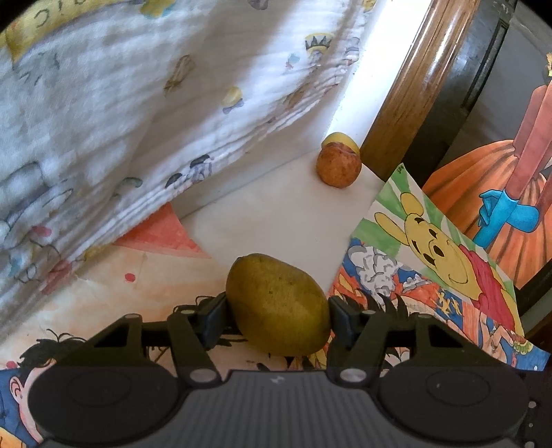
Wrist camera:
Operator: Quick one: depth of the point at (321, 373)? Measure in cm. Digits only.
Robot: 6.1
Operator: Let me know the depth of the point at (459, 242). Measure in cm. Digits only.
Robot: 38.4
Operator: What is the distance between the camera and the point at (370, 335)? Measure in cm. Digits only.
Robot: 7.9
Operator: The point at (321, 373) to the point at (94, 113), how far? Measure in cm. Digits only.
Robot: 10.7
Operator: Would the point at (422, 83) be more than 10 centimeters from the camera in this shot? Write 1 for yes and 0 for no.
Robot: 1
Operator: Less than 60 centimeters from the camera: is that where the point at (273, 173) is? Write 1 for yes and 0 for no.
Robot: 1
